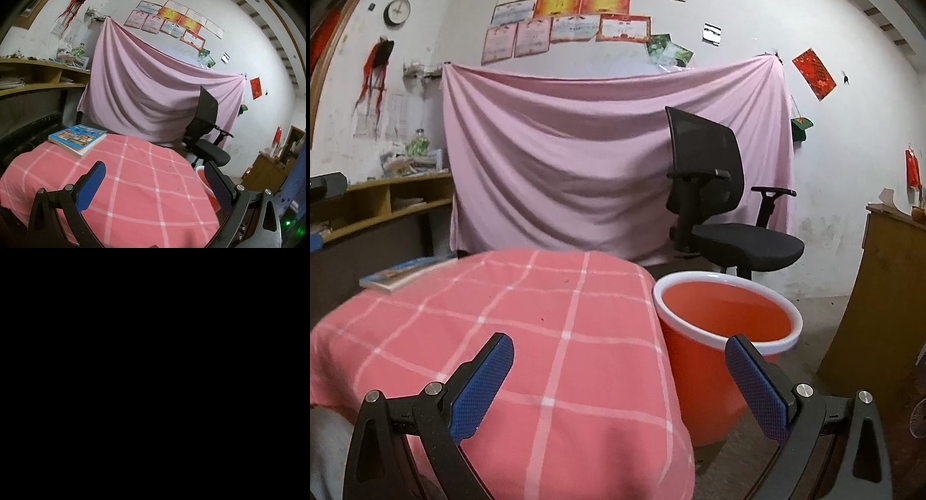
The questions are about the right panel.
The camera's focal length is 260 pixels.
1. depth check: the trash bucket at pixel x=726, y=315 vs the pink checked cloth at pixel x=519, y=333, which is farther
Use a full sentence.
Checking the trash bucket at pixel x=726, y=315 against the pink checked cloth at pixel x=519, y=333, the farther from the camera turns out to be the trash bucket.
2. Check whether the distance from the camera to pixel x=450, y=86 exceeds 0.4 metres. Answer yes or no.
yes
